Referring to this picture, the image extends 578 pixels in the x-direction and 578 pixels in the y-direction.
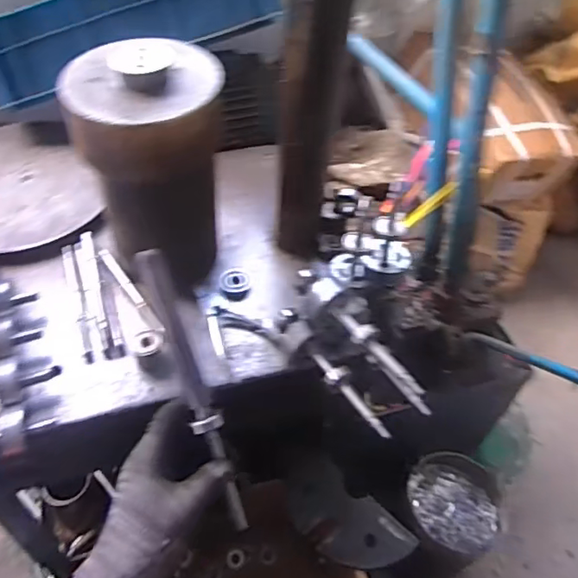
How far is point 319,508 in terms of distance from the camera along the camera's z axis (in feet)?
2.492

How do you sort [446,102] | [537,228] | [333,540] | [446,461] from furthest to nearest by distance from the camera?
1. [537,228]
2. [446,461]
3. [333,540]
4. [446,102]

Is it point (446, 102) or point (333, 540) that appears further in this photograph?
point (333, 540)

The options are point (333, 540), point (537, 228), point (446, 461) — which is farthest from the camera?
point (537, 228)

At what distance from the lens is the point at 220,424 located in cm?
50.0

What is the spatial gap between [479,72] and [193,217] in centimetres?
32.6

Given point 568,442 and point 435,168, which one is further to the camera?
point 568,442

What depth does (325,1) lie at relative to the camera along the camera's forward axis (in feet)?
1.572

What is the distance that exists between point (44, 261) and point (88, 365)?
0.163 metres

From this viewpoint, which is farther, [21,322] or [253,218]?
[253,218]

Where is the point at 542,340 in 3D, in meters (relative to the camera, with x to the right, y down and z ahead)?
(0.527, 0.104, 1.239)

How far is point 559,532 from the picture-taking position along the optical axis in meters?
0.974

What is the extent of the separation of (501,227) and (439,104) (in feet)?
1.851

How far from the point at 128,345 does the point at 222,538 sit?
47.8 centimetres

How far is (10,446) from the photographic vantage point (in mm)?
506

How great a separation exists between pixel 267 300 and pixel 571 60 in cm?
86.8

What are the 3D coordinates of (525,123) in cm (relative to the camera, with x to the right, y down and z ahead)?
(45.4, -32.2, 109.6)

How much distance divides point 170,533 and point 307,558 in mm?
472

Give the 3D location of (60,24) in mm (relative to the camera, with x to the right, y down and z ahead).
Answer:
(-317, -367, 730)

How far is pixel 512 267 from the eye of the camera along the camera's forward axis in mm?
1210

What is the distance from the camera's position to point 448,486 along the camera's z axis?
2.735ft

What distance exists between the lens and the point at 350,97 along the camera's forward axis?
1.156 metres

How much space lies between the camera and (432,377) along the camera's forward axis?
86.4cm
